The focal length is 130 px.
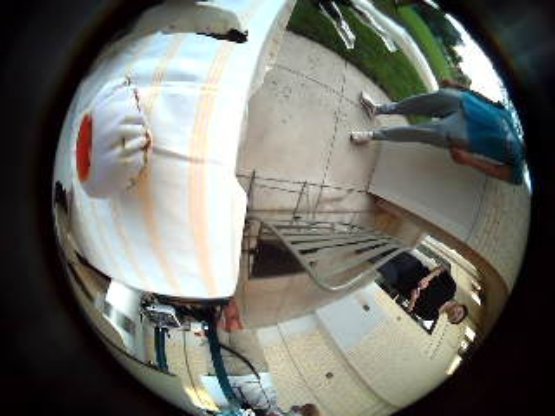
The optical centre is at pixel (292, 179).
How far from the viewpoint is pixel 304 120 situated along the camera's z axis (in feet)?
2.774

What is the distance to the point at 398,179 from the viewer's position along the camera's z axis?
1041 mm

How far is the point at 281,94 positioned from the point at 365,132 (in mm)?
757

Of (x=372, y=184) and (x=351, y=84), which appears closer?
(x=351, y=84)

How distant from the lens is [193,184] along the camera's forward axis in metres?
0.110

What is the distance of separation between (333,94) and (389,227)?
94.96 inches

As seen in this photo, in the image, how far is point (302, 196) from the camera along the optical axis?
104.3 cm

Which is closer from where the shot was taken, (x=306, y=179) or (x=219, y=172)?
(x=219, y=172)

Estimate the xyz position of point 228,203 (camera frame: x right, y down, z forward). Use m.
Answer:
(-0.066, 0.013, 0.131)

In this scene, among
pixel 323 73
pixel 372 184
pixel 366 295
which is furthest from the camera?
pixel 366 295

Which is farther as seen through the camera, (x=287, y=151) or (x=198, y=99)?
(x=287, y=151)

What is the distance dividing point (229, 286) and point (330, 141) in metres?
1.066

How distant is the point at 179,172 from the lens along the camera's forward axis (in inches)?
3.97

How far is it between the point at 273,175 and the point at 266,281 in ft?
3.715

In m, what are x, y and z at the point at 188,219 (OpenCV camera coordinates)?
(-0.110, 0.030, 0.117)

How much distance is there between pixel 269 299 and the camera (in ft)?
4.478

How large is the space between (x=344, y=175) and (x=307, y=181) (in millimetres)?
391

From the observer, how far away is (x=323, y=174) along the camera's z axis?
105.4cm

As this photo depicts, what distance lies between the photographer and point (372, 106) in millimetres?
954

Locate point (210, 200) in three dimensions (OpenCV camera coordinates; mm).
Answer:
(-82, 9, 122)

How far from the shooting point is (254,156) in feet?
2.644

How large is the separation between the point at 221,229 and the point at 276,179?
2.591ft

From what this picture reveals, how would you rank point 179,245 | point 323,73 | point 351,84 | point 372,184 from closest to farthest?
point 179,245 → point 323,73 → point 351,84 → point 372,184
